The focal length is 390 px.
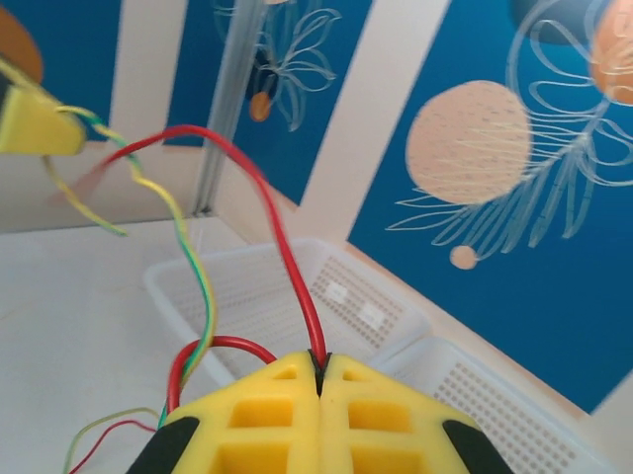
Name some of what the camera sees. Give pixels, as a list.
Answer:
- red cable (287, 257)

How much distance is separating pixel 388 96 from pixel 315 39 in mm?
191

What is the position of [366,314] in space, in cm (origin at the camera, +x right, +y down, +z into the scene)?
(8.6, 12.9, 64.5)

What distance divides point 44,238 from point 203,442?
0.70 m

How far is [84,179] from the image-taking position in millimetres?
720

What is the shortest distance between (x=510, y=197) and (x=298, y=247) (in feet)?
1.11

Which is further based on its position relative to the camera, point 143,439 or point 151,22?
point 151,22

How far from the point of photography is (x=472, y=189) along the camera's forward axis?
539mm

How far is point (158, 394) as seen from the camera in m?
0.45

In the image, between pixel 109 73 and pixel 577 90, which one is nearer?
pixel 577 90

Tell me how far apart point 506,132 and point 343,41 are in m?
0.31

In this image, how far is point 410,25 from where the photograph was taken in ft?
1.87

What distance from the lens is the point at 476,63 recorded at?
1.695ft

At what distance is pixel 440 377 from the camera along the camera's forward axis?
0.55 metres

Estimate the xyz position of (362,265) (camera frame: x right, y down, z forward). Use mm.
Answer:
(82, 48, 665)

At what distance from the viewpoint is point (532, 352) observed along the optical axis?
1.675 feet

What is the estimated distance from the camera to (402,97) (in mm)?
592

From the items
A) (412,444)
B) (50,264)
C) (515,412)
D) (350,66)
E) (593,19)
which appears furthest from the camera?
(350,66)
